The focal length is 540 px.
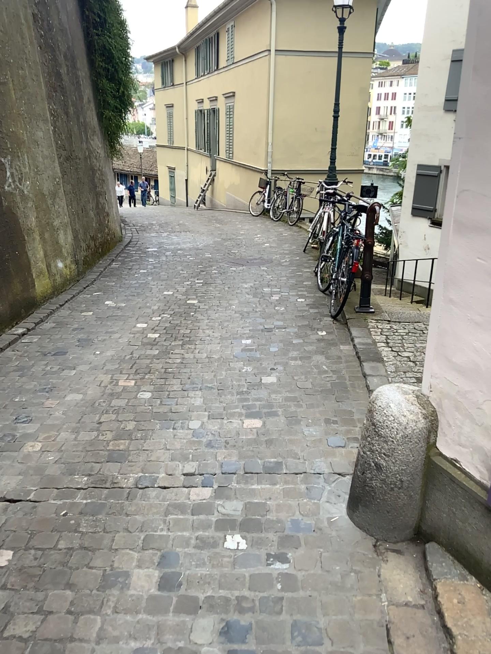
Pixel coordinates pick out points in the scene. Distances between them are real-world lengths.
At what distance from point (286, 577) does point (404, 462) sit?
1.91ft

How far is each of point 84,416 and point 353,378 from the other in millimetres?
1680

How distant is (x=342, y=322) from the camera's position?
466 centimetres

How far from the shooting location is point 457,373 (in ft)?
6.01

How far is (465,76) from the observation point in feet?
5.43

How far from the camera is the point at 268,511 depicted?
223cm

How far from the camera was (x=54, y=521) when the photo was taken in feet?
7.18

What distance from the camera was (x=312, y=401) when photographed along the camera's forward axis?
3203 millimetres

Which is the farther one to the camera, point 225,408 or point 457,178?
point 225,408

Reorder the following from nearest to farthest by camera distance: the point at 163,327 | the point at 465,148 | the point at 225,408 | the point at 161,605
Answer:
1. the point at 465,148
2. the point at 161,605
3. the point at 225,408
4. the point at 163,327

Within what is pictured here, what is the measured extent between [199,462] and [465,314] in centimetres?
143

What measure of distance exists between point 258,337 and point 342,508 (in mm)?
2258

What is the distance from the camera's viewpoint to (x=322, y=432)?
9.32 feet

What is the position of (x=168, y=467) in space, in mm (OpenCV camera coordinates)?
(-356, 696, 2553)

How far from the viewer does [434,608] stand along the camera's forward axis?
5.78ft

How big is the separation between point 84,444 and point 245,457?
834mm

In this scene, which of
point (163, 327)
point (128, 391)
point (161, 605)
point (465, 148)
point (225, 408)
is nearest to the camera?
point (465, 148)

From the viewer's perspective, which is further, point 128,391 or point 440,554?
point 128,391

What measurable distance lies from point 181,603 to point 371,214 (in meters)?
3.69

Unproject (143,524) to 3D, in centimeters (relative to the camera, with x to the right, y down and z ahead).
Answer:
(-40, 81, 217)

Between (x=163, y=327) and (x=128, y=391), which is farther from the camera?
(x=163, y=327)

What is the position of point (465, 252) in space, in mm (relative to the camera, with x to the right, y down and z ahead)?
(696, -211, 1710)

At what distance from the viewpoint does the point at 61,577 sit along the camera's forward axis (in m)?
1.90
